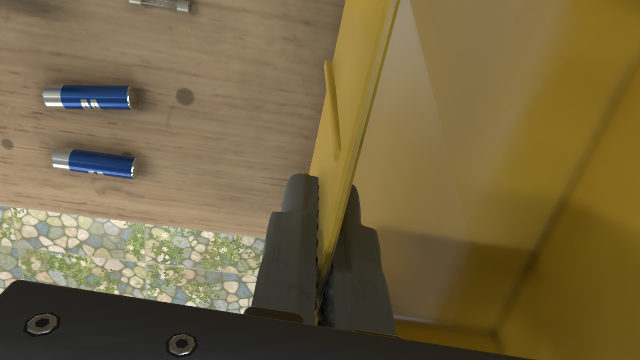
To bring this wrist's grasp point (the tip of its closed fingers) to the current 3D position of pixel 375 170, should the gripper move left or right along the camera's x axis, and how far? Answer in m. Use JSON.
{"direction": "right", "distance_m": 0.030}

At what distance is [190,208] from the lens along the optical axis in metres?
0.304

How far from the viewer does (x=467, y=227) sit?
25.3 centimetres

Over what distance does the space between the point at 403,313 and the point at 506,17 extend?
0.593 ft

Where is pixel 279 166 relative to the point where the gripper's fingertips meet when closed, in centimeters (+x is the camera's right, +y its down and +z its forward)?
(-2.6, -1.6, 12.5)

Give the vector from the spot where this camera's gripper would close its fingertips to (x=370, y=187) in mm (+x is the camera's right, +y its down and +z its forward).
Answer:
(28, -4, 75)

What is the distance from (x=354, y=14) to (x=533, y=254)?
0.629 ft

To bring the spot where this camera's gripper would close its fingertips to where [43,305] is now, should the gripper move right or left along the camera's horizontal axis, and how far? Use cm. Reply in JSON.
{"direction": "left", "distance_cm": 4.3}

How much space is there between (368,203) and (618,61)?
0.139m

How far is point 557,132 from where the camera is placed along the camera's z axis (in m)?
0.227

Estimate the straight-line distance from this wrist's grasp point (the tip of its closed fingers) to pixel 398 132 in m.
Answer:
0.080

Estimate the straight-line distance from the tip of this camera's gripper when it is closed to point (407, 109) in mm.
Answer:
82

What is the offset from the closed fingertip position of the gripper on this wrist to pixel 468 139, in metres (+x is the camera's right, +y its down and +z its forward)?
(0.077, -0.028, 0.063)

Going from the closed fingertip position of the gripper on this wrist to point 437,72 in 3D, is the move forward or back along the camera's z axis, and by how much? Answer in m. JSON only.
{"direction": "forward", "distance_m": 0.047}

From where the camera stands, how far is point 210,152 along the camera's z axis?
0.936 ft

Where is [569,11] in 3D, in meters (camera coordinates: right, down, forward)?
(0.113, -0.076, 0.200)

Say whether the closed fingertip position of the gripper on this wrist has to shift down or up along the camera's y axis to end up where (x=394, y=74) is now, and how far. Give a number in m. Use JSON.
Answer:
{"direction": "up", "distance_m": 0.058}

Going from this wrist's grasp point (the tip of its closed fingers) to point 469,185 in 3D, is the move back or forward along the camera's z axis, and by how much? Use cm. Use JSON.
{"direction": "forward", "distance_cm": 7.5}

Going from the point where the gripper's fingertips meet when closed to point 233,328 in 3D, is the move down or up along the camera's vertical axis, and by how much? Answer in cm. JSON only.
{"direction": "down", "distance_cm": 1.7}

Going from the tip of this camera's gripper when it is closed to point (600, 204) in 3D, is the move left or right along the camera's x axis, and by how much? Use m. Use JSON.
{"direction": "right", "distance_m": 0.138}
